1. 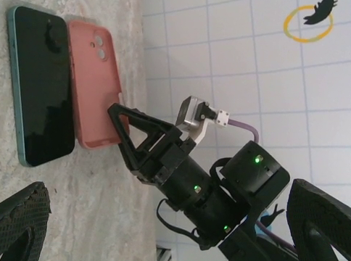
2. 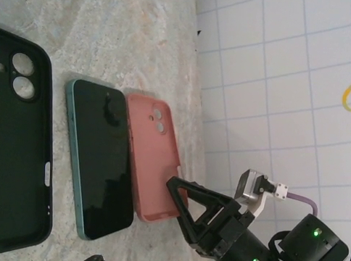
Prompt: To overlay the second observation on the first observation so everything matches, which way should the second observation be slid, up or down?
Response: Up.

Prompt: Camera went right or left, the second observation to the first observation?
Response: Right.

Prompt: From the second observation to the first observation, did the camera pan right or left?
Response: Right.

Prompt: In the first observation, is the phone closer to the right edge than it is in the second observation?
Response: No.

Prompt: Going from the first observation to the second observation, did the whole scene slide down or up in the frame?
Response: Down.

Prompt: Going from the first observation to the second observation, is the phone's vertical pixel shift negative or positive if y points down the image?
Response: Positive.

